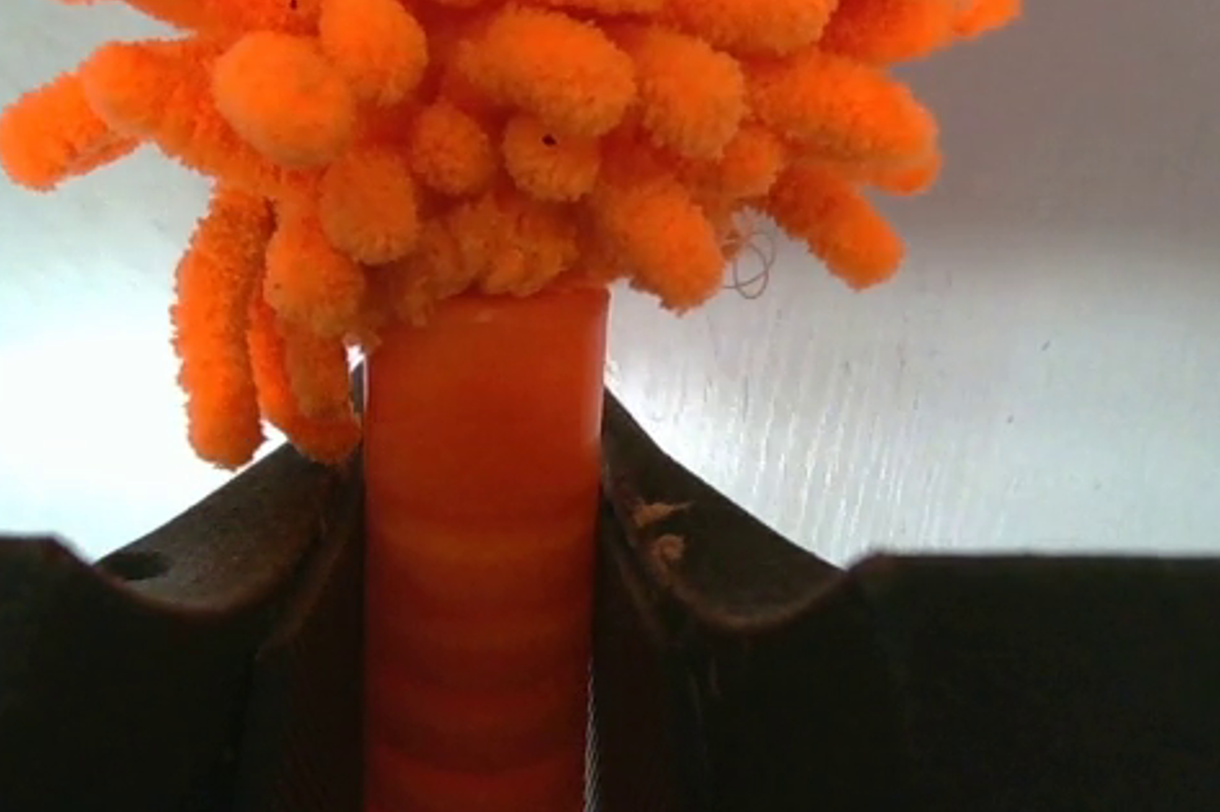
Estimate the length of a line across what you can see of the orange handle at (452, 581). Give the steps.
Physical size ~ 2.3 cm
Edge pixels: (367, 578), (592, 586)
Size in the image = sqrt((592 - 367)**2 + (586 - 578)**2) = 225 px
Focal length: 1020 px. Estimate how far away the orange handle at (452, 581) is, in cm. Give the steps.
Depth = focal length * physical size / size in the image = 1020 * 2.3 / 225 = 10.4 cm
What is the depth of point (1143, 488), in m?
0.227
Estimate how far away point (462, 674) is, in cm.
10.3
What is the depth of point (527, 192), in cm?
9.0
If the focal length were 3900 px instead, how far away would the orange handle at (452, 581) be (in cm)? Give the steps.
Depth = focal length * physical size / size in the image = 3900 * 2.3 / 225 = 39.9 cm
